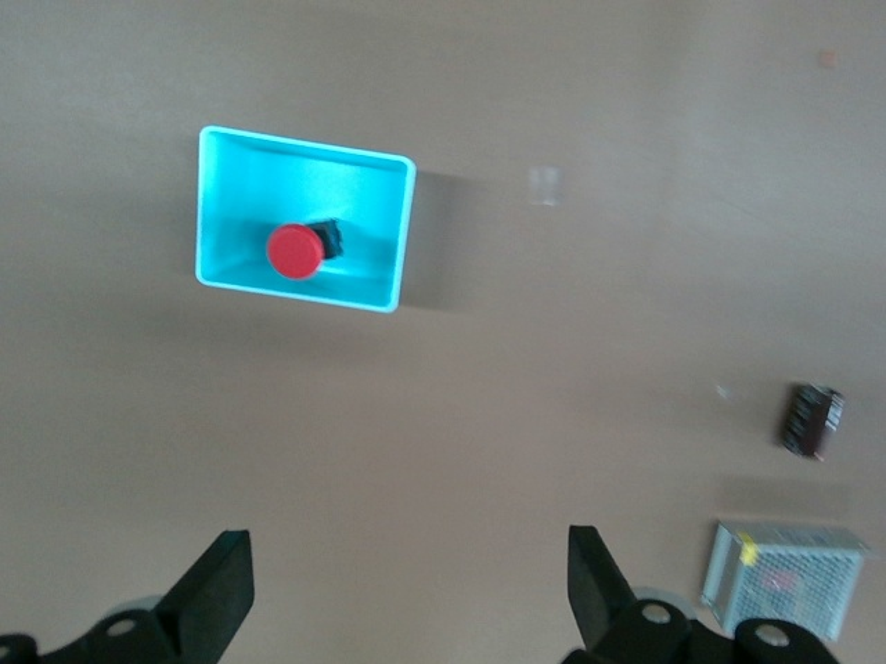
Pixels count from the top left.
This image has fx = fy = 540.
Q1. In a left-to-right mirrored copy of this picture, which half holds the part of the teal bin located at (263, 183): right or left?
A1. right

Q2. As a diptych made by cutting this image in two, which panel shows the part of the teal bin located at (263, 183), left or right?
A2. left

